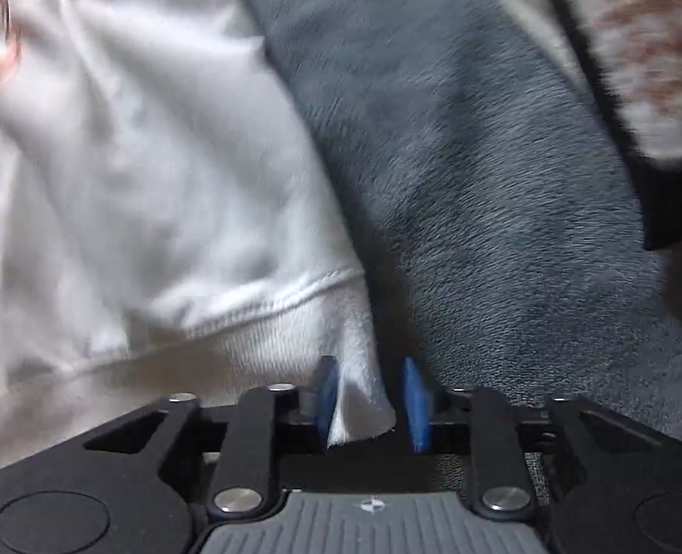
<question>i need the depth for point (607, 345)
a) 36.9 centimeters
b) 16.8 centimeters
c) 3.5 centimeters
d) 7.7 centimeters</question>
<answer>b</answer>
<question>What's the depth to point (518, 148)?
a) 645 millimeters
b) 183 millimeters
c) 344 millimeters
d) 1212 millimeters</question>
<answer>b</answer>
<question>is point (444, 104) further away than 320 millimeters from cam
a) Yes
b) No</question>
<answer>b</answer>
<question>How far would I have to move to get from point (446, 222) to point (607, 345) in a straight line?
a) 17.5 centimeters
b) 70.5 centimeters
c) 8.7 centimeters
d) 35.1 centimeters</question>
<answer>c</answer>
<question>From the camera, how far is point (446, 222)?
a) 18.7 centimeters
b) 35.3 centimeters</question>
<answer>a</answer>
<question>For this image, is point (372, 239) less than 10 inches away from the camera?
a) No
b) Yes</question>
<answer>b</answer>
